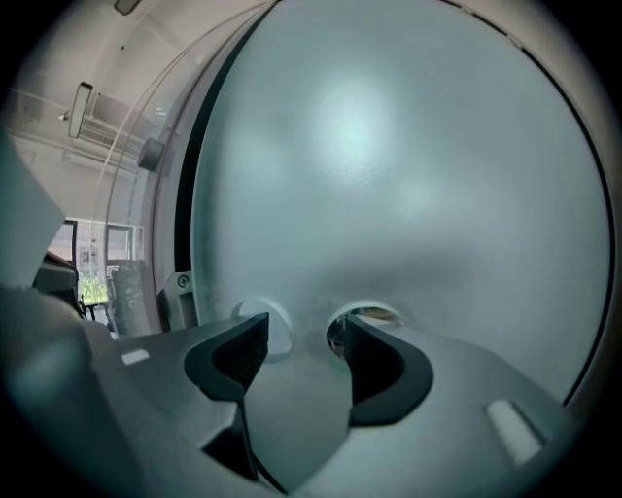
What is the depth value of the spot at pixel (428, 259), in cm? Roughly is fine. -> 7 cm
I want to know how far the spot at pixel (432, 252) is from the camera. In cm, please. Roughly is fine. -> 7 cm
